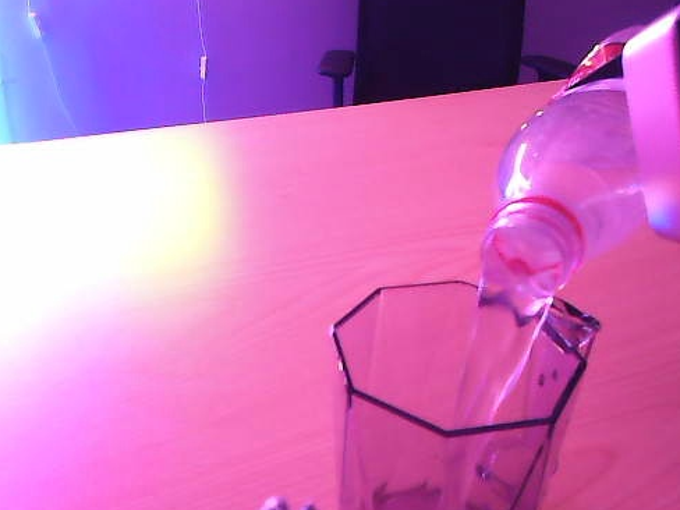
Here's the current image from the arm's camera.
What is the true 3D distance from point (619, 477) to point (140, 165) in millimeters?
Best guess: 500 mm.
If I'm looking through this camera, how far away is point (482, 346) in millimeters?
The camera is 236 mm from point (482, 346).
the depth at point (488, 78) in millimeters?
Roughly 1859 mm from the viewpoint.
Work out how far point (369, 264) is from the camera's viewpoint. I need it in millimeters.
I'd say 457 mm.
what is distance of point (140, 165) to the camera
I need it in millimeters.
About 620 mm.
Is it the case that point (187, 131) lies farther from the camera than point (619, 477)?
yes
Estimate how far from the lens point (414, 179) is. I need it in millimeters.
It's 601 mm away.
